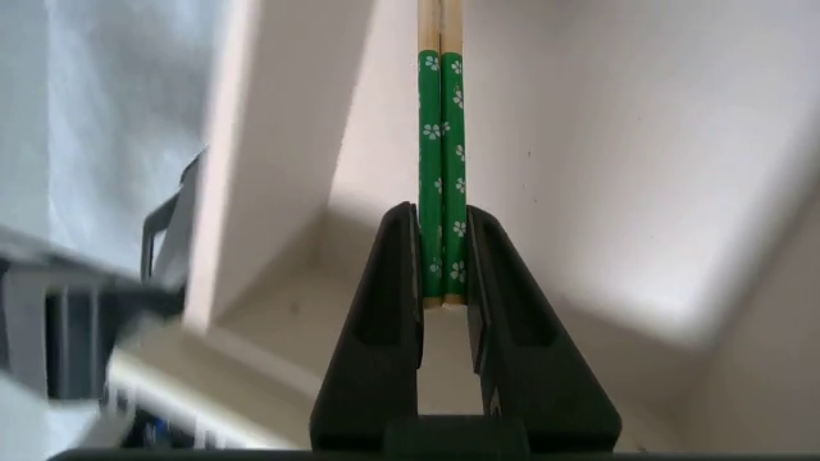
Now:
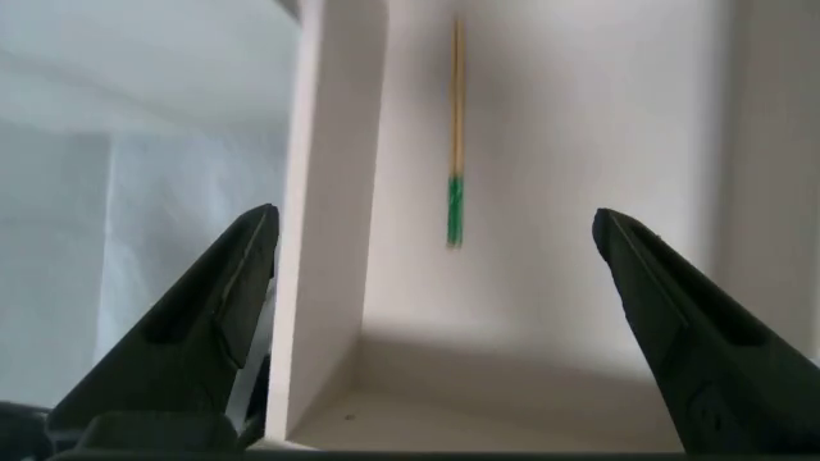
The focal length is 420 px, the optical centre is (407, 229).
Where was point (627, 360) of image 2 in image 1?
[628, 304]
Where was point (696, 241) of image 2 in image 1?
[781, 189]
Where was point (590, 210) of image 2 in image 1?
[655, 116]
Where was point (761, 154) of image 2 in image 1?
out of view
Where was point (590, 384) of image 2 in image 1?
[576, 319]
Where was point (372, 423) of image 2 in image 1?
[321, 315]
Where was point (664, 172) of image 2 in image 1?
[786, 83]
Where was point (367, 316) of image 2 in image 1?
[336, 189]
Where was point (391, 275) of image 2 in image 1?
[374, 145]
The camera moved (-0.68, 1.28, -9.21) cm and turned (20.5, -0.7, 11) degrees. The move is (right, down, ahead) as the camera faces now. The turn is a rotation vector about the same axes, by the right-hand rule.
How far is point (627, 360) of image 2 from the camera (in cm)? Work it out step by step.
In image 1: (628, 304)
Lens distortion: small
Without the rotation = (628, 304) rotated by (-20.5, 0.7, -11) degrees = (689, 424)
Disparity in y = 424 - 360 = 64 px
Pixels from centre = 424 - 229 = 195 px
Depth = (focal length * move down - pixels from centre * move ahead) / disparity = (420 * 1.28 - 195 * (-9.21)) / 64 = (537.6 - (-1795.95)) / 64 = 2333.55 / 64 = 36.5 cm
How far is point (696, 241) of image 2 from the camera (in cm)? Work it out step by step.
In image 1: (781, 189)
Lens distortion: small
Without the rotation = (781, 189) rotated by (-20.5, 0.7, -11) degrees = (790, 268)
Disparity in x = 790 - 696 = 94 px
Pixels from centre = 790 - 407 = 383 px
Depth = (focal length * move right - pixels from centre * move ahead) / disparity = (420 * (-0.68) - 383 * (-9.21)) / 94 = (-285.6 - (-3527.43)) / 94 = 3241.83 / 94 = 34.5 cm
